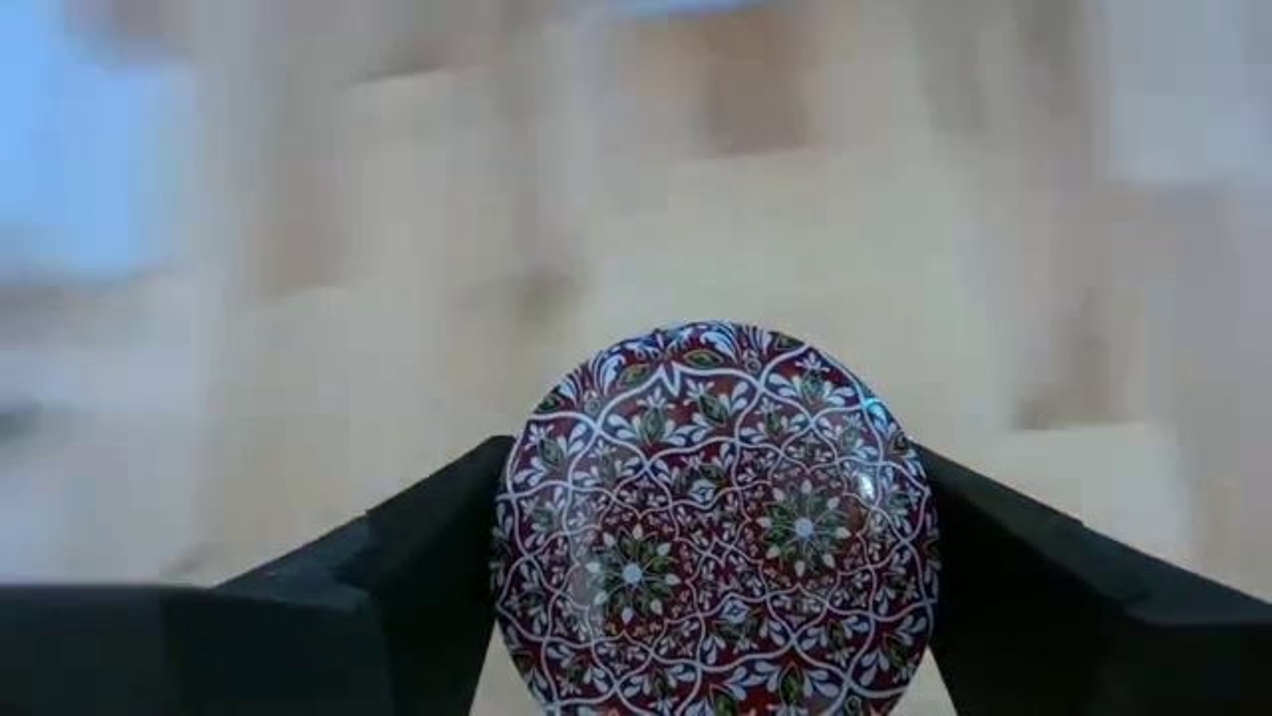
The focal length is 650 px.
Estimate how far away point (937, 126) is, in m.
0.247
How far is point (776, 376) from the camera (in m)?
0.084
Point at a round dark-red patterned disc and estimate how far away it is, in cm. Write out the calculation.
Location: (712, 579)
Edge pixels: (495, 519), (935, 519)
Size in pixels = 935 − 495 = 440 px
Physical size ≈ 5.6 cm
Depth = focal length × physical size ÷ size in pixels = 650 × 5.6 ÷ 440 = 8.3 cm
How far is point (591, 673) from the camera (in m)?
0.077
